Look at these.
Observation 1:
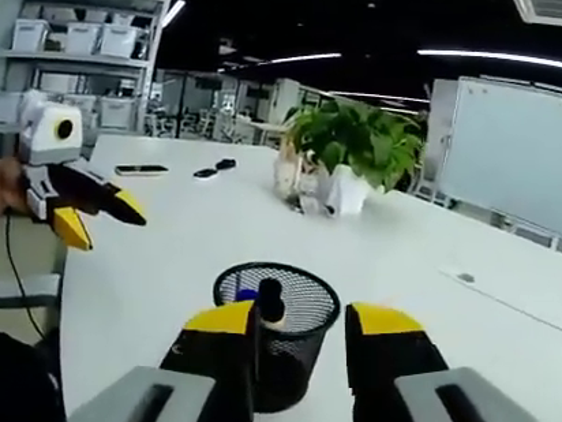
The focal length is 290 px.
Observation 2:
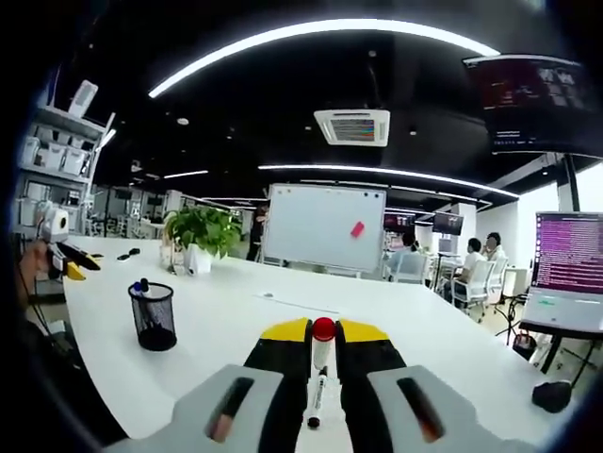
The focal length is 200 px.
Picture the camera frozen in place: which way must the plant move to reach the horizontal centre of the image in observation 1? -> left
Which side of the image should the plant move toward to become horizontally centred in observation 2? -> right
